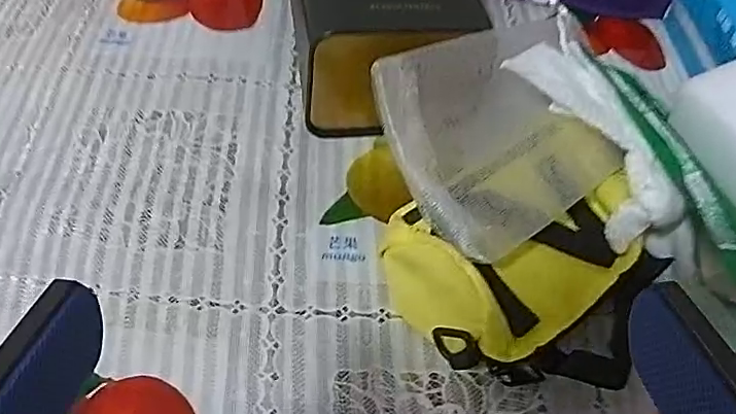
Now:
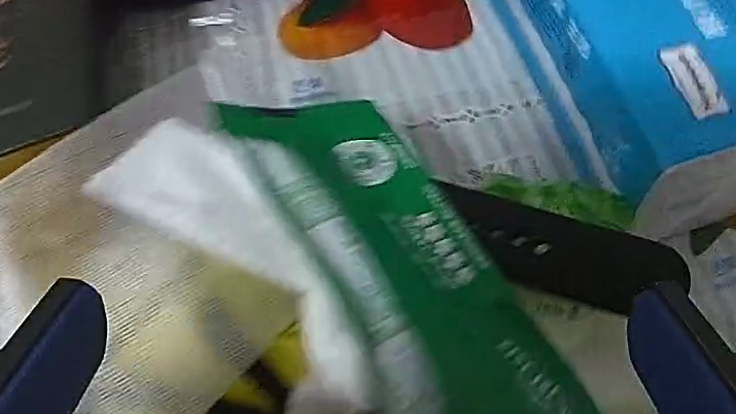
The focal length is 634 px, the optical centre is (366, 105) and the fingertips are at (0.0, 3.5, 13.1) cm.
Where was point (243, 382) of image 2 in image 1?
[566, 214]
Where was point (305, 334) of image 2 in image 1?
[630, 173]
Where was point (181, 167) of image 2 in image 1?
[557, 71]
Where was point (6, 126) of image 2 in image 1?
[422, 15]
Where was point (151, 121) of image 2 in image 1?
[530, 41]
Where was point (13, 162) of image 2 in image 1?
[425, 40]
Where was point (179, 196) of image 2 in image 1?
[559, 86]
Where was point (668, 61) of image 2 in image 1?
out of view
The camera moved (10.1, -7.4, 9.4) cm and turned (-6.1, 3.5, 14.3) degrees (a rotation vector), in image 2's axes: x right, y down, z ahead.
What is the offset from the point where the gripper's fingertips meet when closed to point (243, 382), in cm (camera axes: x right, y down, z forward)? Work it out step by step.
In image 1: (566, 214)
Lens distortion: too large to triangulate
Depth by eye ≈ 14.8 cm
Right of the camera ≈ -3.1 cm
Down from the camera ≈ 7.0 cm
Offset = (right, down, depth) - fingertips = (-3.1, 7.0, 14.8) - (0.0, 3.5, 13.1) = (-3.1, 3.5, 1.7) cm
Between the fingers? no
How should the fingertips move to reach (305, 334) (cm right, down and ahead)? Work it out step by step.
In image 1: (630, 173)
Lens distortion: large, but it mostly cancels out here
Without the rotation = (630, 173) rotated by (6.1, -3.5, -14.3) degrees = (586, 44)
Disparity in y = 44 - 334 = -290 px
Pixels from centre = 44 - 105 = -61 px
Depth = (focal length × move down - pixels from centre × move ahead) / disparity = (634 × (-7.4) - (-61) × 9.4) / (-290) = (-4691.6 - (-573.4)) / (-290) = -4118.2 / (-290) = 14.2 cm
Right of the camera ≈ -1.5 cm
Down from the camera ≈ 5.4 cm
Offset = (right, down, depth) - fingertips = (-1.5, 5.4, 14.2) - (0.0, 3.5, 13.1) = (-1.5, 1.9, 1.1) cm
Between the fingers? no
